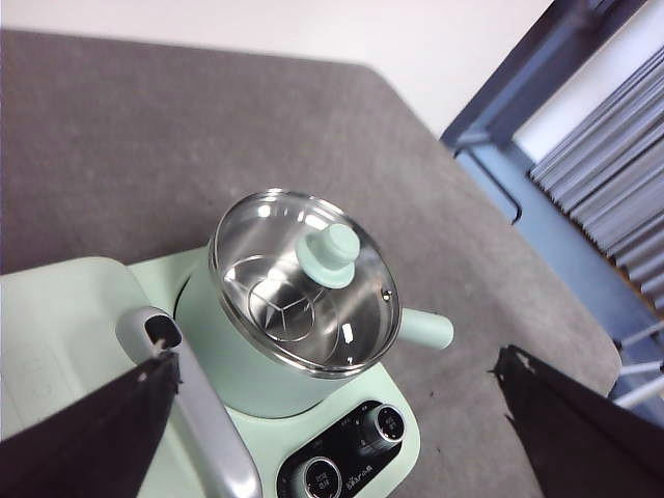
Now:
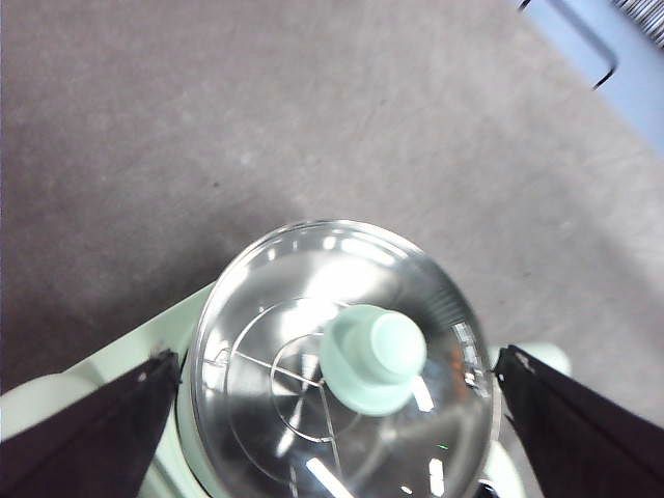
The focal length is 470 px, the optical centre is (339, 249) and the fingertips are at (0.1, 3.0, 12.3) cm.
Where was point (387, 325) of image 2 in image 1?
[339, 231]
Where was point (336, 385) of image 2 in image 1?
[309, 267]
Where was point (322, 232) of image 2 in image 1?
[297, 205]
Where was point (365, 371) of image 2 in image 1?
[325, 258]
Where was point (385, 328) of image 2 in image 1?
[338, 231]
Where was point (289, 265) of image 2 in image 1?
[272, 228]
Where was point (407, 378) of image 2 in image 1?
[350, 260]
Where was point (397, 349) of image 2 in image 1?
[345, 242]
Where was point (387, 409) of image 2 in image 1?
[337, 284]
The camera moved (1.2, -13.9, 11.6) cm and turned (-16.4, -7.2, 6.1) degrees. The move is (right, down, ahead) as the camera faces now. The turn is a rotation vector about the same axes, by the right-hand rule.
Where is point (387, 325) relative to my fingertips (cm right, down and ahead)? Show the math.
Match in image 1: (339, 231)
Lens distortion: small
With the camera's turn undone = (339, 231) rotated by (16.4, 7.2, -6.1) degrees = (391, 87)
Parallax in y = 87 − 325 = -238 px
Pixels from centre = 87 − 249 = -162 px
Depth = (focal length × move down − pixels from centre × move ahead) ÷ parallax = (470 × (-13.9) − (-162) × 11.6) ÷ (-238) = (-6533 − (-1879.2)) ÷ (-238) = -4653.8 ÷ (-238) = 19.6 cm
Right of the camera = (x − centre x) × depth ÷ focal length = (387 − 339) × 19.6 ÷ 470 = 2.0 cm
Down from the camera = (y − centre y) × depth ÷ focal length = (325 − 249) × 19.6 ÷ 470 = 3.2 cm
From the fingertips = (right, down, depth) − fingertips = (2.0, 3.2, 19.6) − (0.1, 3.0, 12.3) = (1.9, 0.2, 7.3) cm
Is that point where the fingertips would close? no
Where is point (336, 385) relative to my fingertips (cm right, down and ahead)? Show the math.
Match in image 1: (309, 267)
Lens distortion: small
With the camera's turn undone = (309, 267) rotated by (16.4, 7.2, -6.1) degrees = (363, 130)
Parallax in y = 130 − 385 = -255 px
Pixels from centre = 130 − 249 = -119 px
Depth = (focal length × move down − pixels from centre × move ahead) ÷ parallax = (470 × (-13.9) − (-119) × 11.6) ÷ (-255) = (-6533 − (-1380.4)) ÷ (-255) = -5152.6 ÷ (-255) = 20.2 cm
Right of the camera = (x − centre x) × depth ÷ focal length = (336 − 339) × 20.2 ÷ 470 = -0.1 cm
Down from the camera = (y − centre y) × depth ÷ focal length = (385 − 249) × 20.2 ÷ 470 = 5.8 cm
From the fingertips = (right, down, depth) − fingertips = (-0.1, 5.8, 20.2) − (0.1, 3.0, 12.3) = (-0.2, 2.8, 7.9) cm
Is that point where the fingertips would close? no
